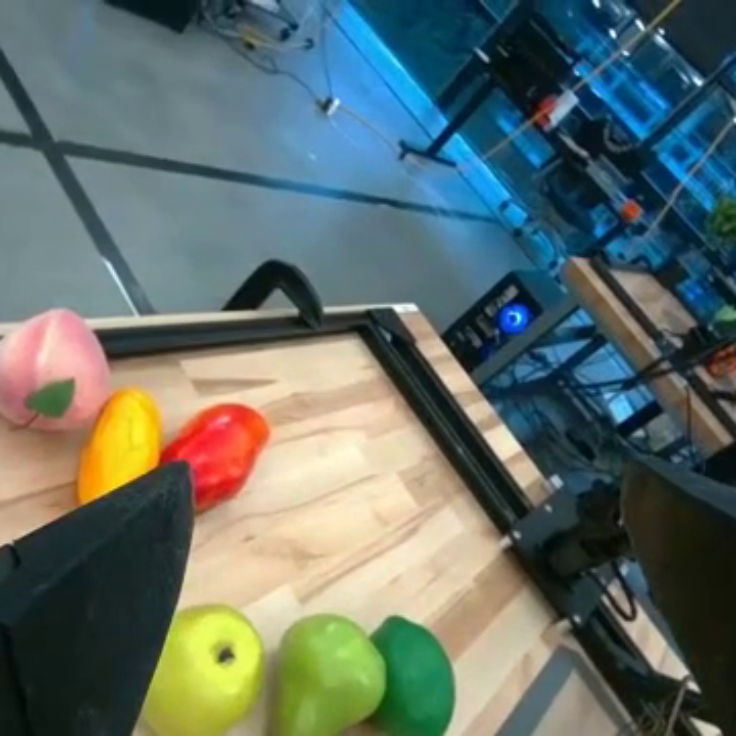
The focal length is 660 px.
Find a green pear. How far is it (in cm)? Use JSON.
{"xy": [330, 661], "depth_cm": 42.8}
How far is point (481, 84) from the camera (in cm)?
488.2
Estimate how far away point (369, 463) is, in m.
0.694
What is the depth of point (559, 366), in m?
3.122
